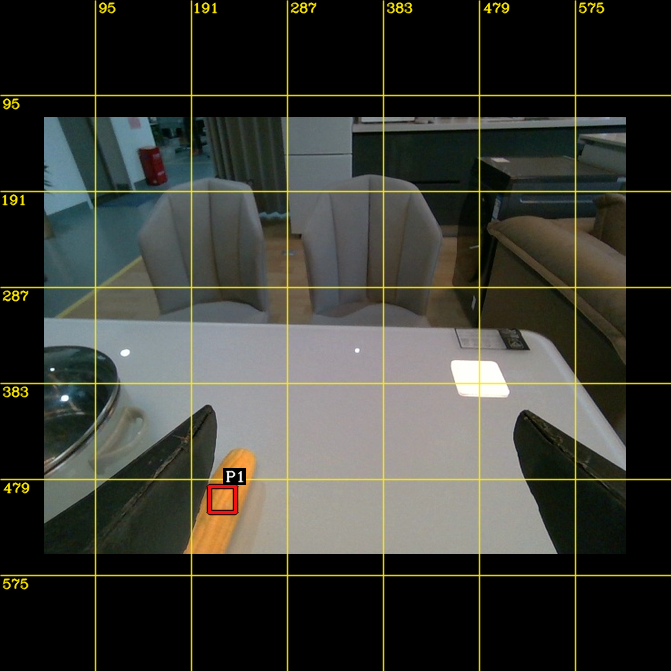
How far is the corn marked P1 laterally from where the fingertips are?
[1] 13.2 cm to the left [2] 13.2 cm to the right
1

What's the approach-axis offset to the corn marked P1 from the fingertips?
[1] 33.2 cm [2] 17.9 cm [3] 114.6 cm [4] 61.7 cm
2

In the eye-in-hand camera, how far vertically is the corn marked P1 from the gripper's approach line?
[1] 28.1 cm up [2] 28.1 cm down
2

